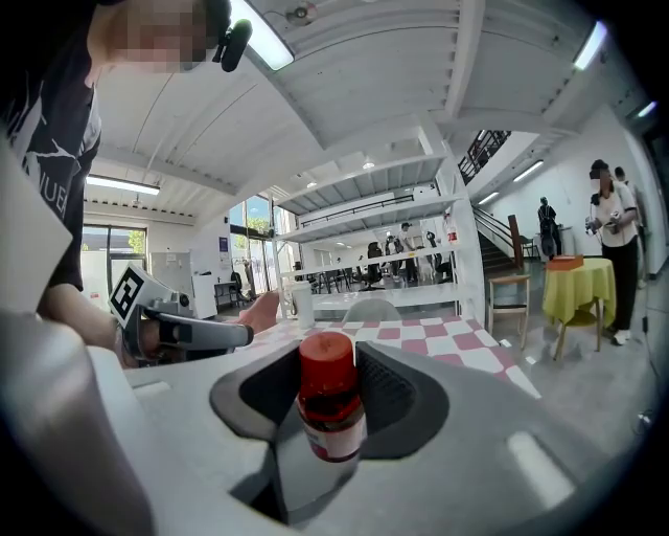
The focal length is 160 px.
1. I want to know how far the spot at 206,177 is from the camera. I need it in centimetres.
approximately 212.7 cm
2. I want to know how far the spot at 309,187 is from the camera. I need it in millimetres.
approximately 1596 mm
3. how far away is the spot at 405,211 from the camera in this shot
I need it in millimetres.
approximately 1420 mm
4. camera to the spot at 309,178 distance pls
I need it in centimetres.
approximately 726.8 cm
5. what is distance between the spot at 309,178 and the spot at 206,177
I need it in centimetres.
approximately 593.7 cm
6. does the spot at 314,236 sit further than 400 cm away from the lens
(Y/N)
N
